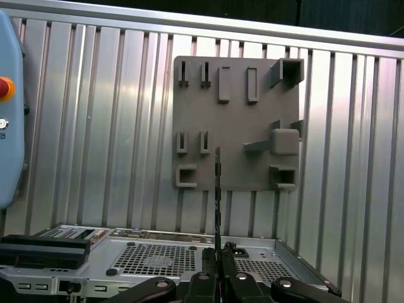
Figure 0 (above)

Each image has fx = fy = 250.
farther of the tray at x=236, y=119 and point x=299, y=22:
Point x=299, y=22
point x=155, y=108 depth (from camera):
406 mm
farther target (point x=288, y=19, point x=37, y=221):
Point x=288, y=19
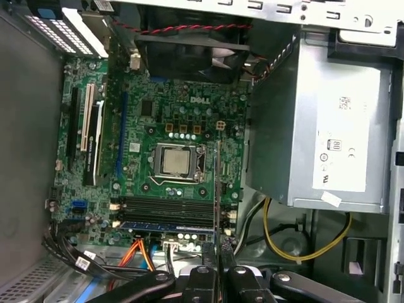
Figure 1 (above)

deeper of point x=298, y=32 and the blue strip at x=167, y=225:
The blue strip at x=167, y=225
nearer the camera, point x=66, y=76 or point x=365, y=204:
Point x=365, y=204
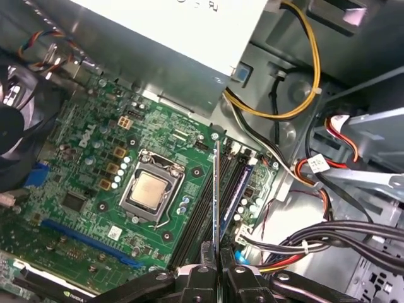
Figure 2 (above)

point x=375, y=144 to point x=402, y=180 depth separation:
96 mm
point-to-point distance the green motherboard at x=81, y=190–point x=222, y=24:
218 mm
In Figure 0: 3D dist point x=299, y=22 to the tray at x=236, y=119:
1117 mm
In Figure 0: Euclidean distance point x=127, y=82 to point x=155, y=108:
61 mm
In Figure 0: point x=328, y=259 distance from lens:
413 mm
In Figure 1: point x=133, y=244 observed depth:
298 mm
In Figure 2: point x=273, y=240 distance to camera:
290 mm
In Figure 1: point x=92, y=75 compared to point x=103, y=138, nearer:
Point x=103, y=138
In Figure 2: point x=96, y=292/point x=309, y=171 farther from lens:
Point x=309, y=171
